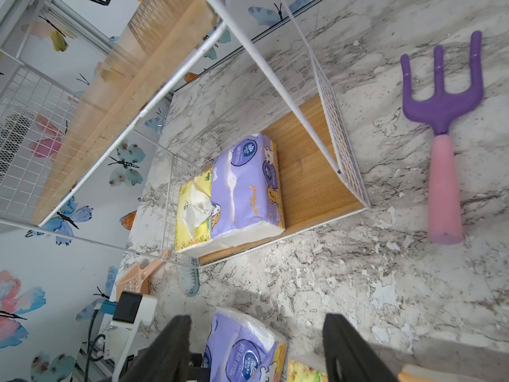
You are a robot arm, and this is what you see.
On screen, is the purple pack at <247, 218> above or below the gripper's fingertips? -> above
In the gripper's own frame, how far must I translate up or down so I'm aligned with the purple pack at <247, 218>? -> 7.3 cm down
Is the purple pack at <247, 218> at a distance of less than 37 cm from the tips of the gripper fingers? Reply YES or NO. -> YES
